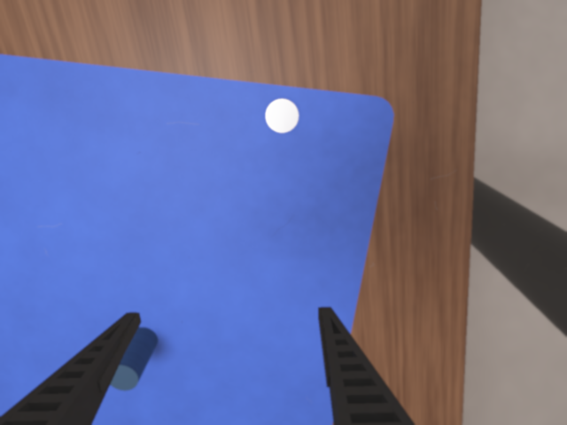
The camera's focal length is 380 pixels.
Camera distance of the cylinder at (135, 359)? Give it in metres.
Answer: That's 0.308 metres.
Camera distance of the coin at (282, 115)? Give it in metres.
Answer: That's 0.274 metres.
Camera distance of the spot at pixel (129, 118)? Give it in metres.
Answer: That's 0.279 metres.
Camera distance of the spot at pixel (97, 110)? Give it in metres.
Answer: That's 0.278 metres.
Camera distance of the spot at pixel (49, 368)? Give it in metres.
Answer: That's 0.362 metres.
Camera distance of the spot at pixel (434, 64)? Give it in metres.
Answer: That's 0.262 metres.
